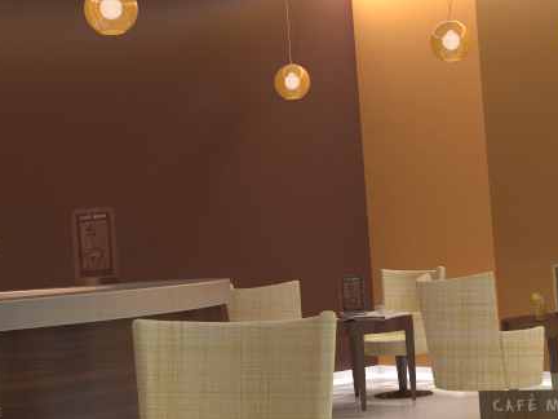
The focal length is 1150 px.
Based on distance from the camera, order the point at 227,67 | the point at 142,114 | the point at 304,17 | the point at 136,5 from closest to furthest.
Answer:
the point at 136,5 < the point at 142,114 < the point at 227,67 < the point at 304,17

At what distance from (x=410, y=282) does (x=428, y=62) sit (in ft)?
6.62

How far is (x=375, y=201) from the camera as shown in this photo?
1074 centimetres

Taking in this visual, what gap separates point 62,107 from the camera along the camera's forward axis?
336 inches

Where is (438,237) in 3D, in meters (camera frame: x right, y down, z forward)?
(1.42, 0.25, 10.13)

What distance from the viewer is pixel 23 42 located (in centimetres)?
826

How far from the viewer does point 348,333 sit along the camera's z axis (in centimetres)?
817

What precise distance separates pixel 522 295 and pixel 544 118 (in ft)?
4.80

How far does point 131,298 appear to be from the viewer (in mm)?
4199

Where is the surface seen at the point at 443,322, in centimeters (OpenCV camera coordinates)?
(94, 64, 650)

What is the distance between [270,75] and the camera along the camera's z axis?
10197 mm

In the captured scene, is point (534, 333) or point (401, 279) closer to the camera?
point (534, 333)

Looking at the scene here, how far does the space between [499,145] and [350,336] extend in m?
2.08

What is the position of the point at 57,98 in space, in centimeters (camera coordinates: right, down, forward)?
(-163, -81, 849)

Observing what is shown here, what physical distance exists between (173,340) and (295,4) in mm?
7225

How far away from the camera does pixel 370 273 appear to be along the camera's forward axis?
10793 mm

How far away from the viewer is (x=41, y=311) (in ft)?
12.9

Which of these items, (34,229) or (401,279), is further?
(401,279)

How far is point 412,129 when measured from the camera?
407 inches

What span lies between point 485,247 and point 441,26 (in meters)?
2.34

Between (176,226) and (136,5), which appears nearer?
(136,5)

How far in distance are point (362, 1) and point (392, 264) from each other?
8.15 feet

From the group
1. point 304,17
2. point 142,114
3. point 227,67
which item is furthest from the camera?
point 304,17
